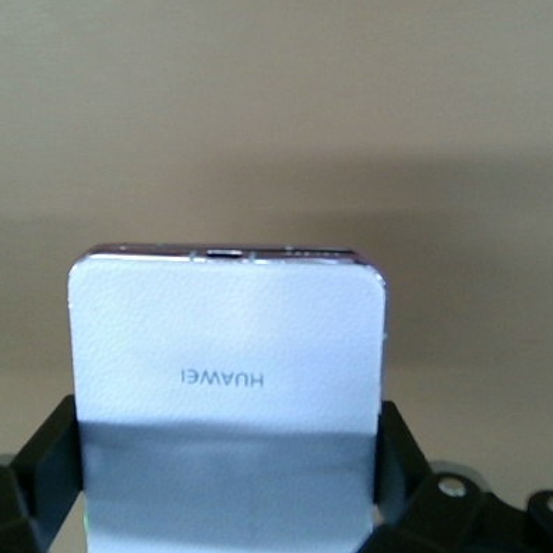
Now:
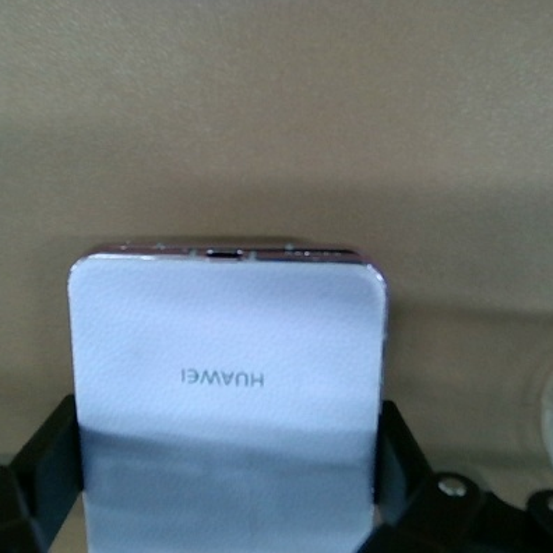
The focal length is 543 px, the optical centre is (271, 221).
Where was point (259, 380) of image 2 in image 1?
moved
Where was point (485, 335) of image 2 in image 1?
out of view
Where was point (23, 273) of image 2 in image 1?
out of view
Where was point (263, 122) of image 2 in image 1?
out of view
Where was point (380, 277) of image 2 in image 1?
moved
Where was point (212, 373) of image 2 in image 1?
moved
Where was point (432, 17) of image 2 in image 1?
out of view
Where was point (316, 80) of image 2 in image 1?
out of view
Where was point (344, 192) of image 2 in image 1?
out of view
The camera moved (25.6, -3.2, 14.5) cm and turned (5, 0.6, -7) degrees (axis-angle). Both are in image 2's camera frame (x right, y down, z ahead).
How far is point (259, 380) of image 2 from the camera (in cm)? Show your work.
In image 1: it moved, so can't triangulate
Depth ≈ 12.5 cm
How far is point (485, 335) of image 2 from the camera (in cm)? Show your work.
In image 1: out of view, so can't triangulate
Depth ≈ 15.4 cm
